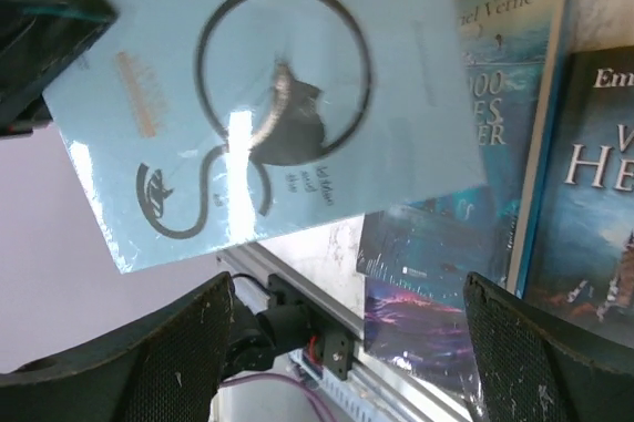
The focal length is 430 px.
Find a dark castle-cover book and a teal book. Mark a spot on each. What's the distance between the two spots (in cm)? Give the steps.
Dark castle-cover book: at (619, 268), depth ≈ 22.8 cm
Teal book: at (264, 94), depth ≈ 22.5 cm
Gap in the image plane ≈ 20.8 cm
Depth gap = 22.8 − 22.5 = 0.3 cm
Total distance = √(gap in the image plane² + depth gap²) = √(20.8² + 0.3²) = 20.8 cm
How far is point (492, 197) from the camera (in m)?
0.270
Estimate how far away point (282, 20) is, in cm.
21.6
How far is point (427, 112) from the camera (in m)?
0.226
